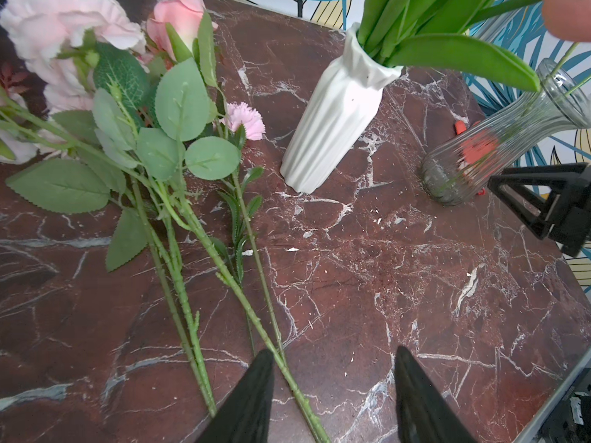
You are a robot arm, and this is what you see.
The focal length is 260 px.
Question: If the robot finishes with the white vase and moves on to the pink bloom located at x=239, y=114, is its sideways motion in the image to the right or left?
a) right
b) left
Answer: b

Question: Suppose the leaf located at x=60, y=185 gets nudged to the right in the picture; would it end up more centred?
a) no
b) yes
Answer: b

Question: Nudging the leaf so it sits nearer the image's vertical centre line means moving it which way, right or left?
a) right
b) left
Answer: a

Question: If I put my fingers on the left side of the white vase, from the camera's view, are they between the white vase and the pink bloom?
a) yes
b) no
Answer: a

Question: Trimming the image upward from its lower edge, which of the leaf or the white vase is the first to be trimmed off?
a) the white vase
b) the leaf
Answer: b

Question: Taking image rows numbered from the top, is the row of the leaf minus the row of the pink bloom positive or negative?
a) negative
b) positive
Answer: b

